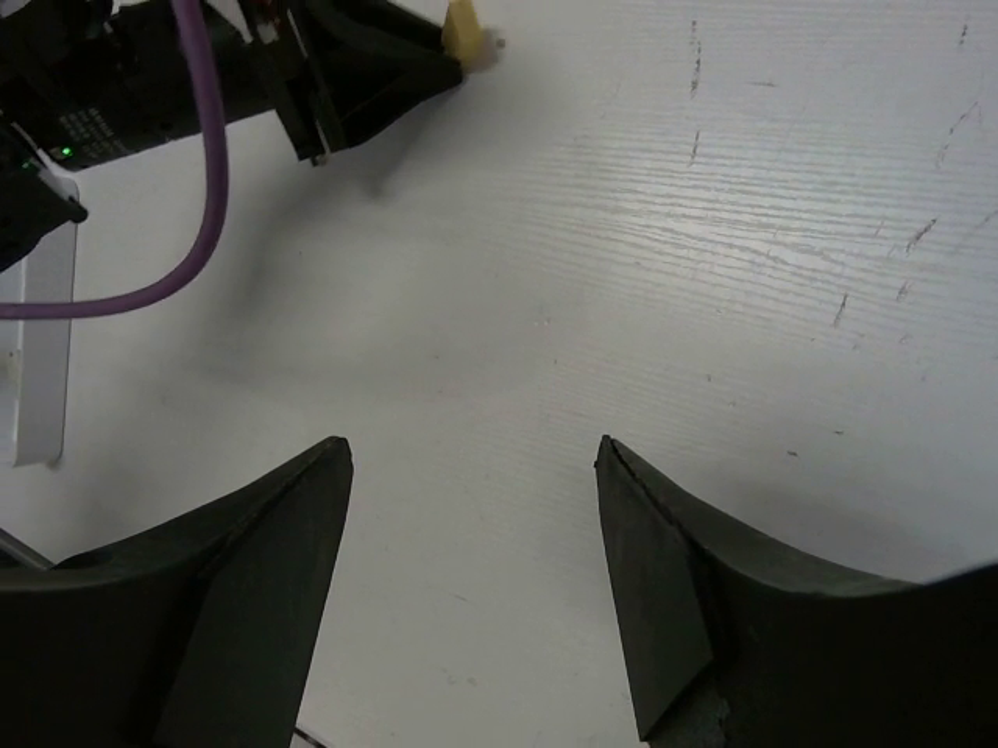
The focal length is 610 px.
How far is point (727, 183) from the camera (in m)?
0.29
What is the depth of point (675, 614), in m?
0.09
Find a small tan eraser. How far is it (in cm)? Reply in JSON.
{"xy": [462, 30], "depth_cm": 32.5}
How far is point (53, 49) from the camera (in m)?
0.24
